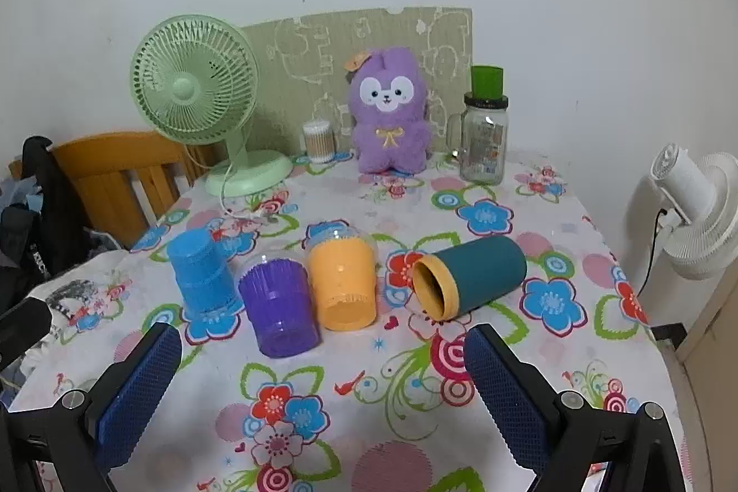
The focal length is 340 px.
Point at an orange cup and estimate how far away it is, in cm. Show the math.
Pixel: (343, 282)
Opposite edges: (338, 238), (347, 331)
Size in the image = sqrt((347 - 338)**2 + (331 - 238)**2) = 93 px
Actual size ~ 9.0 cm
Distance from the camera = focal length * actual size / size in the image = 340 * 9.0 / 93 = 32.9 cm
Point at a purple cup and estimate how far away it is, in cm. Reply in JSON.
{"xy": [281, 307], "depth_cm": 28.9}
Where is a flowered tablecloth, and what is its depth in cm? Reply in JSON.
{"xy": [379, 404], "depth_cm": 25.1}
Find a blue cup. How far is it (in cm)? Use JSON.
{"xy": [203, 277], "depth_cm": 34.3}
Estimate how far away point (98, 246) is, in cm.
93.6
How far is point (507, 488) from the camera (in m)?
0.165
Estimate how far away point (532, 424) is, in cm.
6.1
